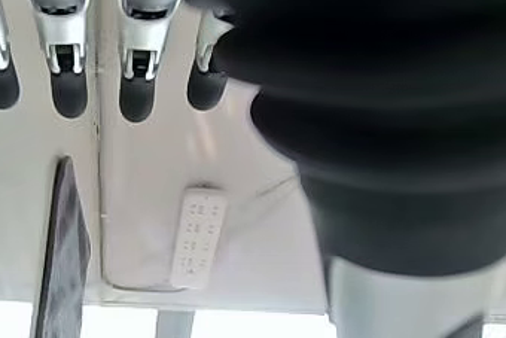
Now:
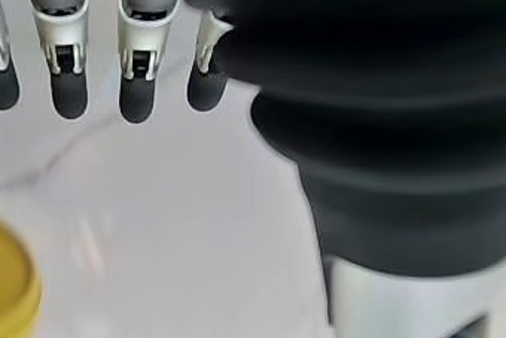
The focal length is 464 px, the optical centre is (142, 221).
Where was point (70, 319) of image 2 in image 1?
hidden
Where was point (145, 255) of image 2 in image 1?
hidden
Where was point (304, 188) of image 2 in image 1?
on the gripper
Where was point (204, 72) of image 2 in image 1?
on the gripper
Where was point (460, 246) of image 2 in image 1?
on the gripper
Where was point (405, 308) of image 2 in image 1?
on the gripper
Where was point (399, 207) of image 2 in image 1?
on the gripper
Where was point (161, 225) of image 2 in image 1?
out of view
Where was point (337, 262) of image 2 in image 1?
on the gripper
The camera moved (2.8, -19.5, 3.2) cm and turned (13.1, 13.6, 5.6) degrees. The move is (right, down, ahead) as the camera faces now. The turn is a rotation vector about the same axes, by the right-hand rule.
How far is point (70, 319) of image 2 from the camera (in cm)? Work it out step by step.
Same point in image 1: hidden, so can't triangulate
Depth ≈ 67.4 cm
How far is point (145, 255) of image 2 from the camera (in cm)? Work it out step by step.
Same point in image 1: hidden, so can't triangulate
Depth ≈ 66.3 cm
